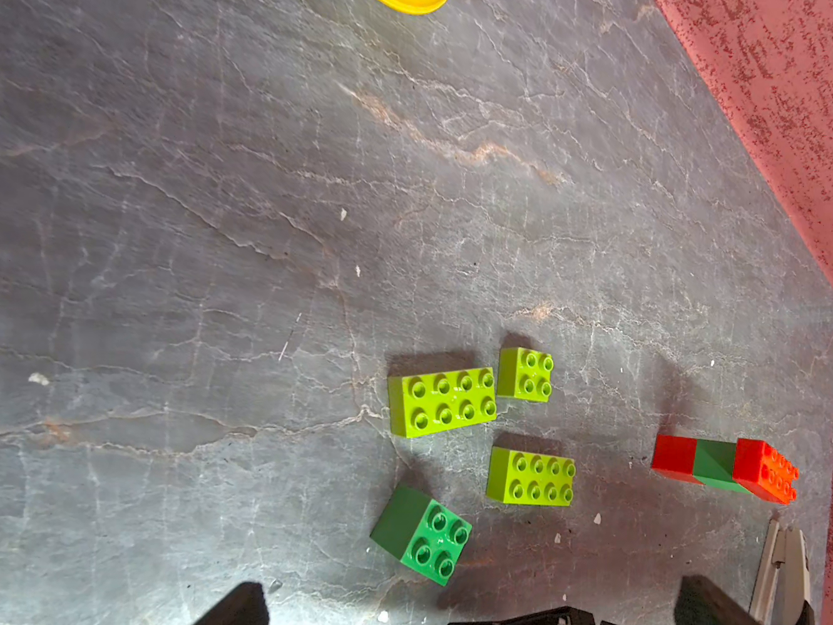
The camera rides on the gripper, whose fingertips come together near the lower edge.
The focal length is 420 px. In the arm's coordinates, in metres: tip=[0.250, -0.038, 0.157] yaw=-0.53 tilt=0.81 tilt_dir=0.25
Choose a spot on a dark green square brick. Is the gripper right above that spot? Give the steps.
Dark green square brick: pixel (422, 535)
Where the gripper would land: (299, 483)
Gap right in the picture: about 0.050 m
Gap up in the picture: about -0.024 m
Picture right, in the arm's axes = (cos(yaw), sin(yaw)) = (cos(-0.53), sin(-0.53)) = (0.863, -0.506)
Picture up, in the arm's axes = (-sin(yaw), cos(yaw)) = (0.506, 0.863)
Move = gap right * picture right + gap up * picture up = 0.050 * (0.863, -0.506) + (-0.024) * (0.506, 0.863) = (0.031, -0.046) m
Target = tip + move = (0.250, -0.038) + (0.031, -0.046) = (0.281, -0.084) m
Length of the move = sqrt(0.031^2 + (-0.046)^2) = 0.055 m
Lined up (within 0.02 m)? 0.055 >= 0.02, so no
